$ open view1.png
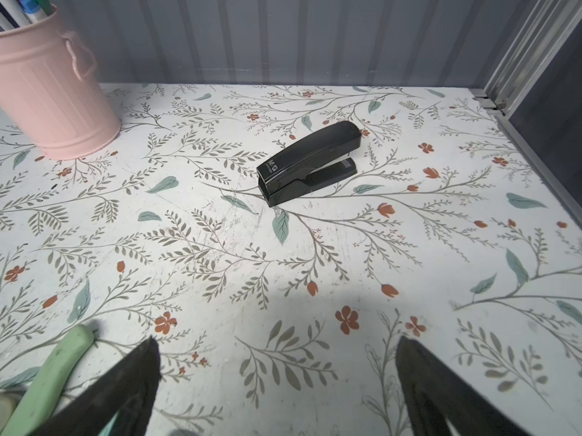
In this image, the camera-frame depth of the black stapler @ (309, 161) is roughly 220 mm.
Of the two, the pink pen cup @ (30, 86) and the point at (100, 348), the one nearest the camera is the point at (100, 348).
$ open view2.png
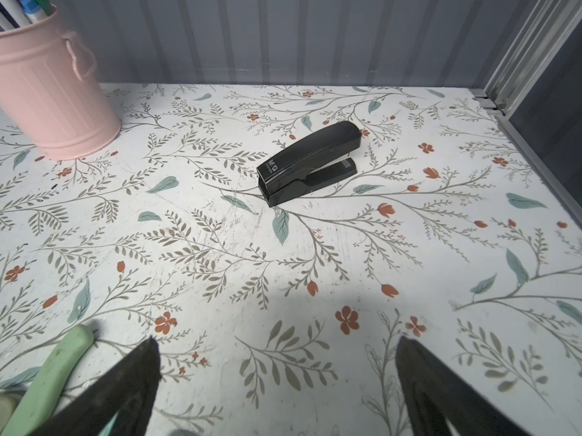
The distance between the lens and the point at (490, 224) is 227 mm.
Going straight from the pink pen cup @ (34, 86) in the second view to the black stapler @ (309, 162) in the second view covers 267 mm.
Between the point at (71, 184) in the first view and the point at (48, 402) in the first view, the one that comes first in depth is the point at (48, 402) in the first view.
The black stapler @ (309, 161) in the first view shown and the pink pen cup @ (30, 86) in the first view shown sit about 269 mm from each other.
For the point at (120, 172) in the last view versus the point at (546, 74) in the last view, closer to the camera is the point at (120, 172) in the last view.
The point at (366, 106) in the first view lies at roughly 347 mm from the camera.
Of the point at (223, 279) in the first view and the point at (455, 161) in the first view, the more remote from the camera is the point at (455, 161) in the first view.
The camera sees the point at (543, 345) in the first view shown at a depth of 169 mm.
